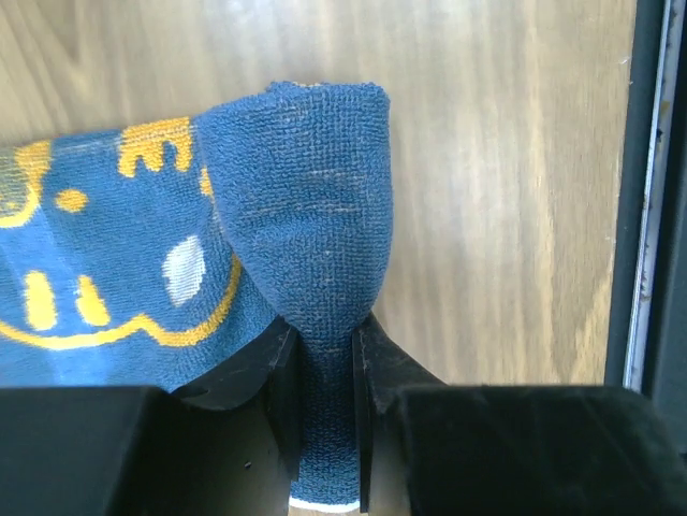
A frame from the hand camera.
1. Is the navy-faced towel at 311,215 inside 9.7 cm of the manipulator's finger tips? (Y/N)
Y
